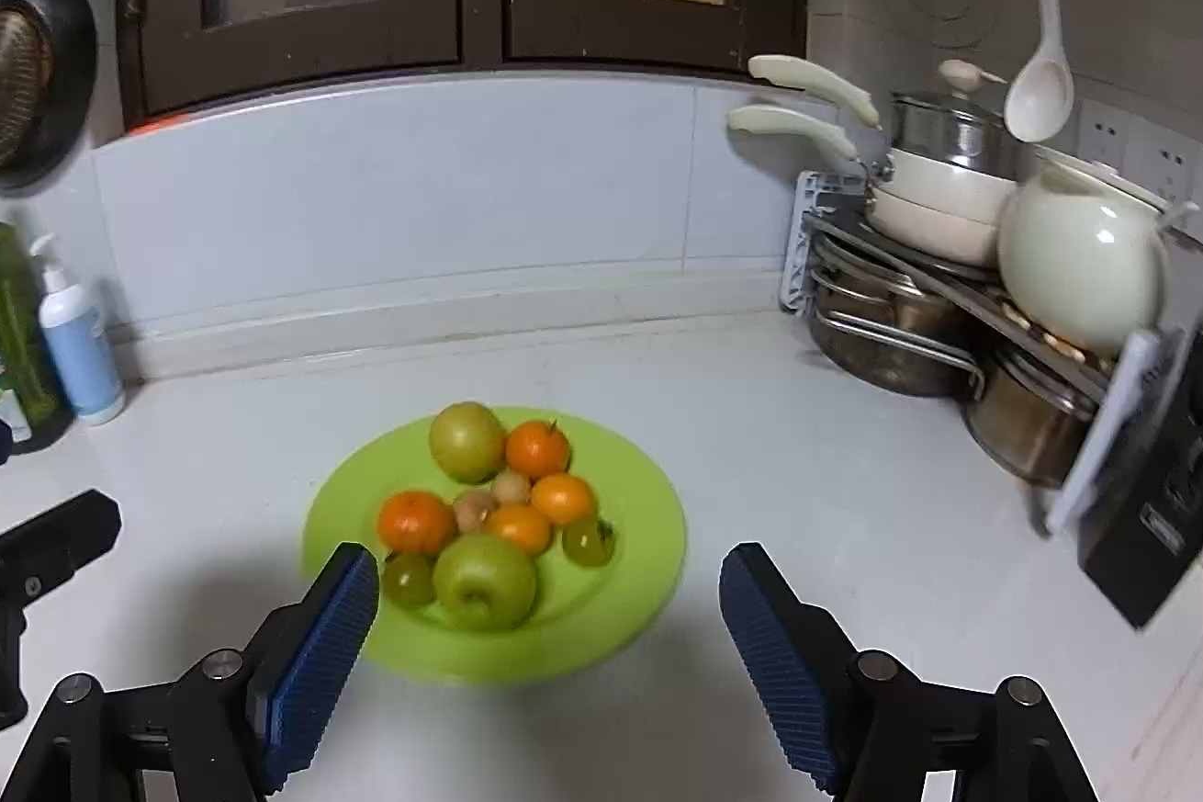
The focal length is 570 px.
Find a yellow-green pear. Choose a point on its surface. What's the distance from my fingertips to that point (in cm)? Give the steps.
Where the fingertips would meet: at (554, 549), depth ≈ 12.9 cm
Yellow-green pear: at (466, 440), depth ≈ 34.5 cm
Forward = object depth − fingertip depth = 34.5 − 12.9 = 21.6 cm
Right of the fingertips ≈ -5.2 cm
Down from the fingertips ≈ -0.8 cm
Straight-line distance = √(forward² + right² + down²) = √(21.6² + (-5.2)² + (-0.8)²) = 22.2 cm
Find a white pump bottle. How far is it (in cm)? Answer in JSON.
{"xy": [73, 351], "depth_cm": 37.5}
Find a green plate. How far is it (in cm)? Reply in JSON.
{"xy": [634, 525], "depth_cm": 31.8}
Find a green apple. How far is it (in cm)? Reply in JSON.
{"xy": [484, 581], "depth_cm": 24.7}
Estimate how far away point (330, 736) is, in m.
0.214
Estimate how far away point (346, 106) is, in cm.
42.5
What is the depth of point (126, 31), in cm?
36.1
